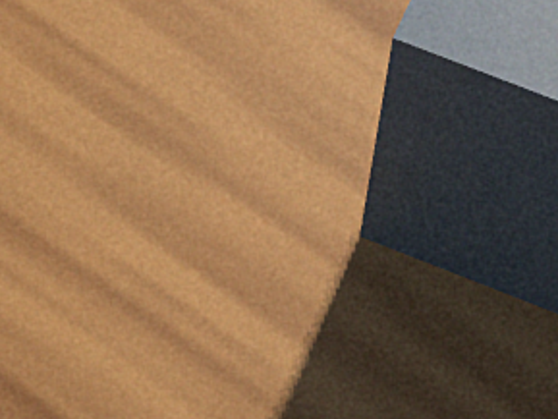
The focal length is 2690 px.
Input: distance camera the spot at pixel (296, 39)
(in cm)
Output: Estimated at 32.7 cm.
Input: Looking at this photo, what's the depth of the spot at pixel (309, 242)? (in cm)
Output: It's about 31.3 cm away.
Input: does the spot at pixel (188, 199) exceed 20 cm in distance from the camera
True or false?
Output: true
